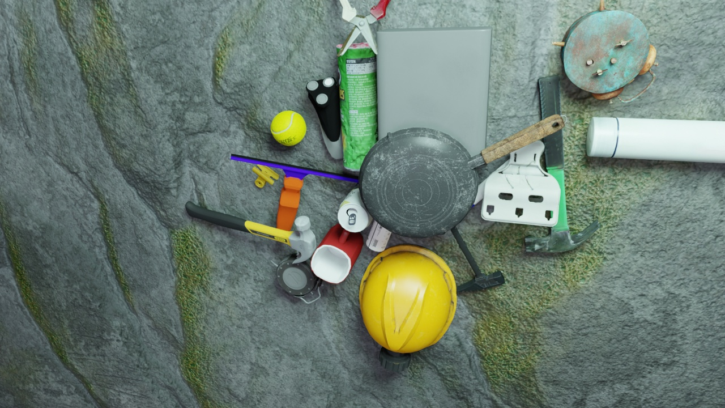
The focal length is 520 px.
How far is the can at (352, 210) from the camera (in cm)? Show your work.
Edge pixels: (348, 193), (364, 229)
Real span ≈ 7.4 cm
Span in pixels = √((364 − 348)² + (229 − 193)²) = 39 px
Depth = focal length × real span ÷ span in pixels = 520 × 7.4 ÷ 39 = 98.7 cm
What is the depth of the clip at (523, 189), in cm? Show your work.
Edge pixels: (477, 193), (560, 193)
Real span ≈ 14.5 cm
Span in pixels = 560 − 477 = 83 px
Depth = focal length × real span ÷ span in pixels = 520 × 14.5 ÷ 83 = 90.8 cm
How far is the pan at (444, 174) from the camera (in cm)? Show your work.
Edge pixels: (374, 144), (562, 127)
Real span ≈ 30.7 cm
Span in pixels = √((562 − 374)² + (144 − 127)²) = 189 px
Depth = focal length × real span ÷ span in pixels = 520 × 30.7 ÷ 189 = 84.5 cm
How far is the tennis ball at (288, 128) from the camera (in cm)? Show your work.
Edge pixels: (270, 128), (306, 128)
Real span ≈ 6.9 cm
Span in pixels = 306 − 270 = 36 px
Depth = focal length × real span ÷ span in pixels = 520 × 6.9 ÷ 36 = 99.7 cm
